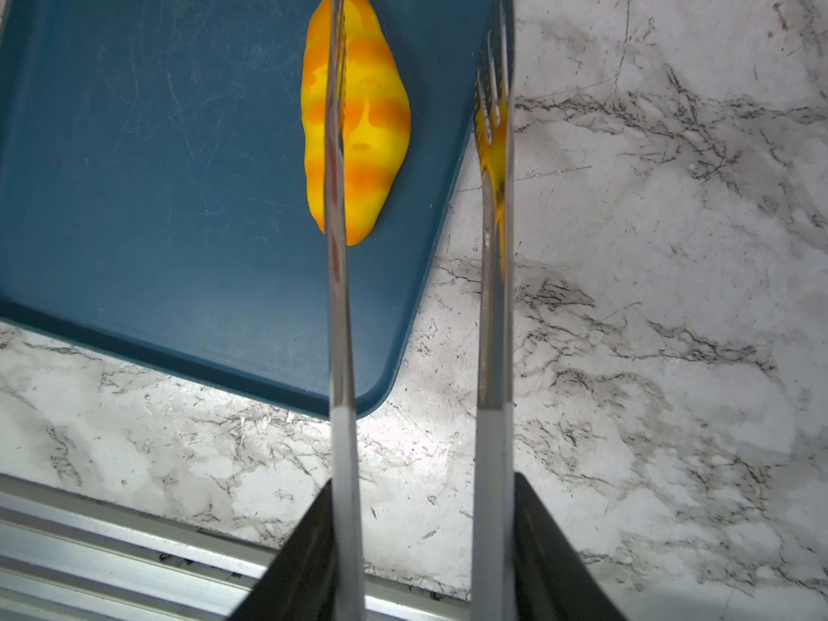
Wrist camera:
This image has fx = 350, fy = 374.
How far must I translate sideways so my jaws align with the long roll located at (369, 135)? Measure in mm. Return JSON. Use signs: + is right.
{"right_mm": -31}

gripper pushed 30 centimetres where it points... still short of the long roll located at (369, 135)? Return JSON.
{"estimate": false}

